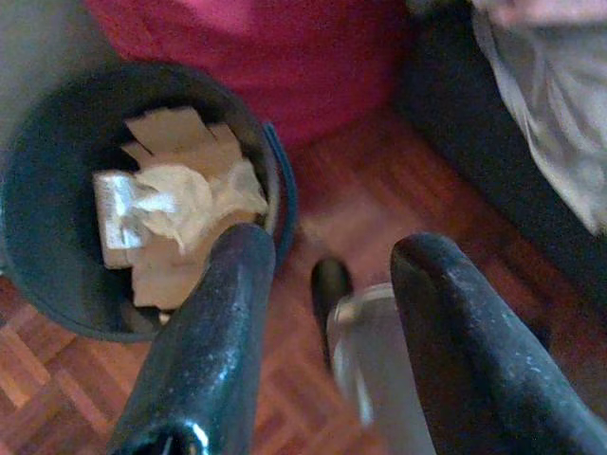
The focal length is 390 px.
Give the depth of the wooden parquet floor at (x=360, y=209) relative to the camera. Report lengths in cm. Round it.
67
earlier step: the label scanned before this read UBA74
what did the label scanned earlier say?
UBA74
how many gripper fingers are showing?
two
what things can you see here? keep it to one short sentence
a dark round bin with cardboard and crumpled stuff in it, two dark gripper fingers, a red fabric-looking thing, some pale fabric and a wooden parquet floor.
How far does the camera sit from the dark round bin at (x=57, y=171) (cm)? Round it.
47
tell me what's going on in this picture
a gripper with two dark fingers is pointing down at a parquet floor, next to a dark round bin holding torn cardboard and other rubbish.
